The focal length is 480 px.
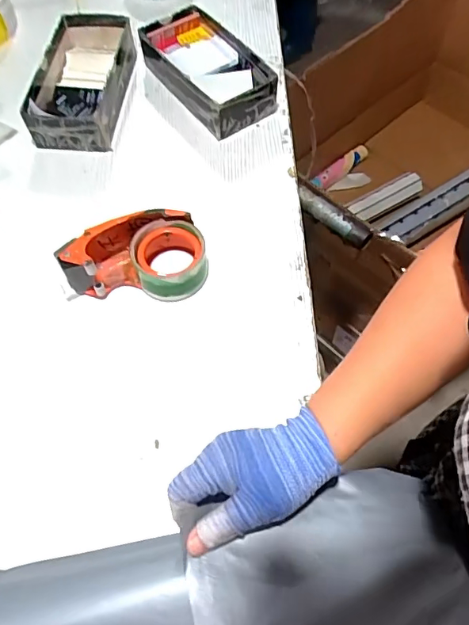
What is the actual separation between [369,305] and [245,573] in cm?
67.4

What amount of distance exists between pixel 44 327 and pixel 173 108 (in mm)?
370

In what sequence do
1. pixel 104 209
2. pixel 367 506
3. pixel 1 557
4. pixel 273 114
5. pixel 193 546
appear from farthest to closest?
pixel 273 114 > pixel 104 209 > pixel 1 557 > pixel 367 506 > pixel 193 546

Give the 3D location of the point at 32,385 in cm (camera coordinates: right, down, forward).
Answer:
(-22.8, 8.3, 54.0)

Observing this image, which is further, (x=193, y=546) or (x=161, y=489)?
(x=161, y=489)

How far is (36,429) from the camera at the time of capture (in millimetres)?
527

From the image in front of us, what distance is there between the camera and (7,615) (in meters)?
0.36

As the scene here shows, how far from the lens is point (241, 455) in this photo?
1.143 feet

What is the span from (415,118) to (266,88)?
1.04m

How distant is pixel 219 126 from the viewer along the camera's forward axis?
649 millimetres

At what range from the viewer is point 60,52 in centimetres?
71.0

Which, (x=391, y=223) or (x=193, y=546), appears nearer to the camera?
(x=193, y=546)

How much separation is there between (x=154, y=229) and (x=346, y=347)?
26.43 inches

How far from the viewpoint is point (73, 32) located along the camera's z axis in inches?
28.89

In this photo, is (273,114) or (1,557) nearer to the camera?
(1,557)

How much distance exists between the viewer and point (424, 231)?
1.25 m

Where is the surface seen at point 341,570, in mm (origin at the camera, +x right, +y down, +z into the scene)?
(78, 190, 348)

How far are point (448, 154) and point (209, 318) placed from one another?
1244 mm

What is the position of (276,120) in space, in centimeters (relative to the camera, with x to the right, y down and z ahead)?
(6.0, -27.1, 69.3)

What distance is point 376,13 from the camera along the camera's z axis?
2.27 m

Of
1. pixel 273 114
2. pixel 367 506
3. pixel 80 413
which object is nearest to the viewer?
pixel 367 506

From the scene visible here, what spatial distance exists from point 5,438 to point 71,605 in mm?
223

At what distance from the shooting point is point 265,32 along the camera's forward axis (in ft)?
2.52
